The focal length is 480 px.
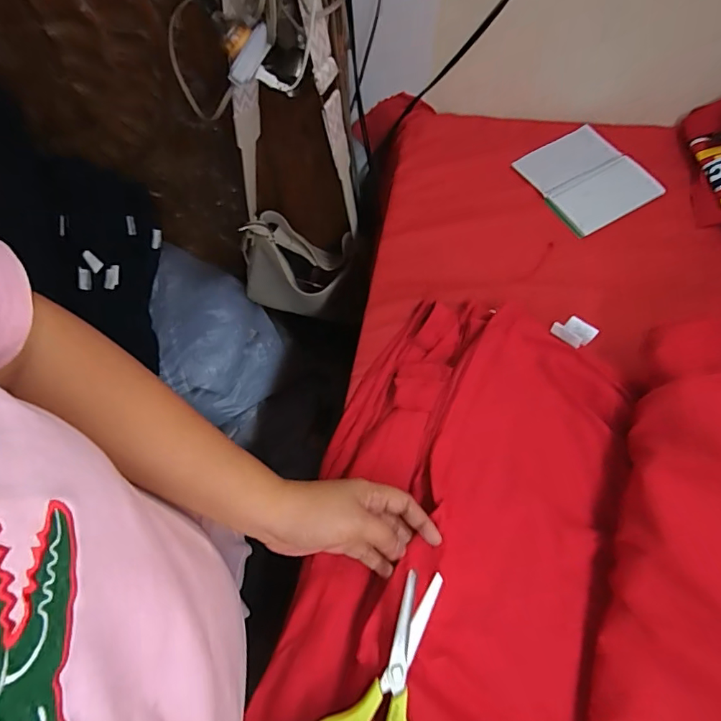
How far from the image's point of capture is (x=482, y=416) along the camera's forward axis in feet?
1.688

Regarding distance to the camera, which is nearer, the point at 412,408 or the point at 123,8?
the point at 412,408

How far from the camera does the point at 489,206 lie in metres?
0.684

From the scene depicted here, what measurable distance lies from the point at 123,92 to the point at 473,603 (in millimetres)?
810

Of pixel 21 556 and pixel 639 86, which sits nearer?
pixel 21 556

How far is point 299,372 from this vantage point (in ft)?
3.573

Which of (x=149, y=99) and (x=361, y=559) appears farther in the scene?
(x=149, y=99)

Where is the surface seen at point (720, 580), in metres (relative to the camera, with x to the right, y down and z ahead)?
(0.278, 0.170, 0.372)

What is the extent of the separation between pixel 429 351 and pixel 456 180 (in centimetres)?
29.3

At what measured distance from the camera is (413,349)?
576 millimetres

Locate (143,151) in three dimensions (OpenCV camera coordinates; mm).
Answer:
(-360, -348, 801)

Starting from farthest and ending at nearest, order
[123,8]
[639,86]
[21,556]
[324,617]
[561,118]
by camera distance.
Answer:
[561,118], [639,86], [123,8], [324,617], [21,556]

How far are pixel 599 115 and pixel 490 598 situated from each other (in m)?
0.690

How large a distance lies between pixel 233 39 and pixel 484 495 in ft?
1.840

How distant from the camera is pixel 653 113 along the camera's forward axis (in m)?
0.708

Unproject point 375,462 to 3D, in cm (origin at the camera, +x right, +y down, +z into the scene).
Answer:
(1.6, 11.0, 51.8)

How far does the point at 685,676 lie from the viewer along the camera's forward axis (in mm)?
365

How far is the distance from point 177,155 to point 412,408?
1.982 ft

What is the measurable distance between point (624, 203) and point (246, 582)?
0.687 m

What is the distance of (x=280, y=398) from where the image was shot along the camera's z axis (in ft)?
3.581

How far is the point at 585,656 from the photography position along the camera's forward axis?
1.435 feet

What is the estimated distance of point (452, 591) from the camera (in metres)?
0.453

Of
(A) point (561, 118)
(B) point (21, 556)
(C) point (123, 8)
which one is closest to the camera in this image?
(B) point (21, 556)
